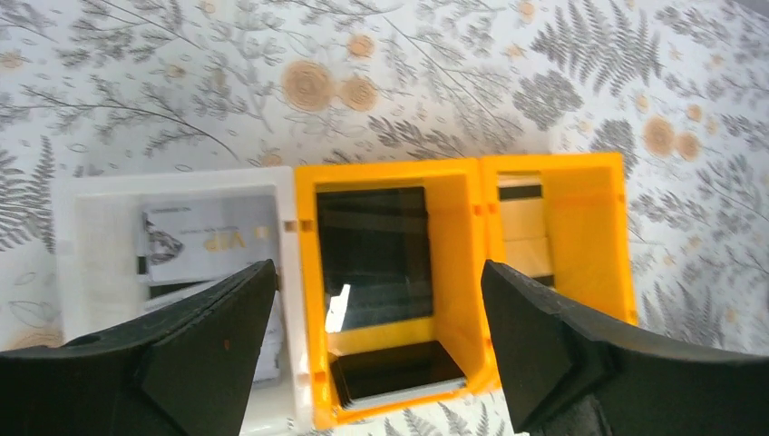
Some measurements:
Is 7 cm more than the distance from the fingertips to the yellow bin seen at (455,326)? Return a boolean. false
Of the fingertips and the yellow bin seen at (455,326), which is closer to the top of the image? the fingertips
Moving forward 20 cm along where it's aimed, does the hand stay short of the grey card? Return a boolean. false
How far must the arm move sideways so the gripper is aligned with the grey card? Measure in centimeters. 12.4 cm to the left
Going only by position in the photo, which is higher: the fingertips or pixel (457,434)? the fingertips
